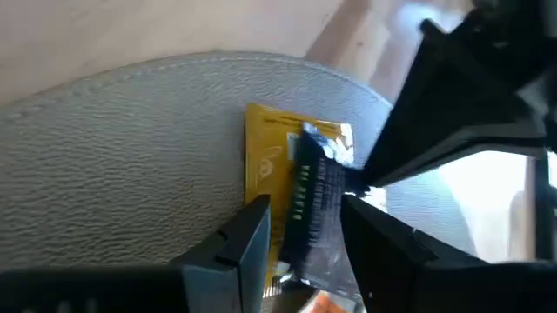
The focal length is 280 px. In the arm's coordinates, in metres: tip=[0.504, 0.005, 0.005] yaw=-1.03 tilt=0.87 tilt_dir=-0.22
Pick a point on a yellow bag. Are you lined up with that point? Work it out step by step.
Yellow bag: at (270, 152)
Where the gripper would land if lowered straight down: (309, 205)
Offset right in the image ≈ -0.018 m
Offset up in the image ≈ 0.018 m
Image right, in the arm's axes = (cos(yaw), sin(yaw)) = (cos(-1.03), sin(-1.03)) = (0.515, -0.857)
Image up, in the arm's axes = (-sin(yaw), cos(yaw)) = (0.857, 0.515)
Move = offset right · image right + offset up · image up = -0.018 · (0.515, -0.857) + 0.018 · (0.857, 0.515) = (0.006, 0.025) m
Goal = tip + move = (0.504, 0.005) + (0.006, 0.025) = (0.510, 0.030) m
Length of the move = √(0.006² + 0.025²) = 0.026 m
Lined up (within 0.02 m)? 0.026 ≥ 0.02, so no
